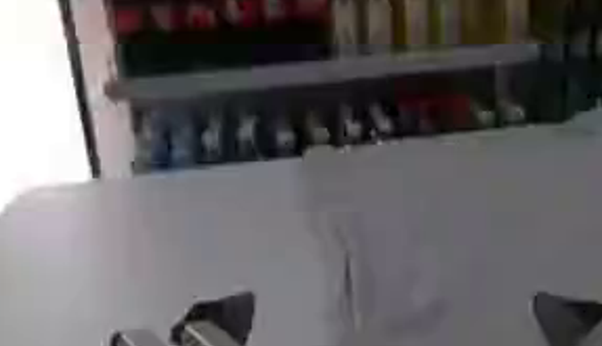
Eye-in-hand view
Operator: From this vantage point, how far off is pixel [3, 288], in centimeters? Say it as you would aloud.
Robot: fifty centimetres
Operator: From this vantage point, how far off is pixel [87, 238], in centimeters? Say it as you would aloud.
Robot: fifty-six centimetres
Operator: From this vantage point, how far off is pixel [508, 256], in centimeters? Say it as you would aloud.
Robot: forty-six centimetres
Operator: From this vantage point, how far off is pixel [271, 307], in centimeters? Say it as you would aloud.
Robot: forty-four centimetres
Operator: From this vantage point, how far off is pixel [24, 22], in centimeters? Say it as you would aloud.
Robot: two hundred centimetres
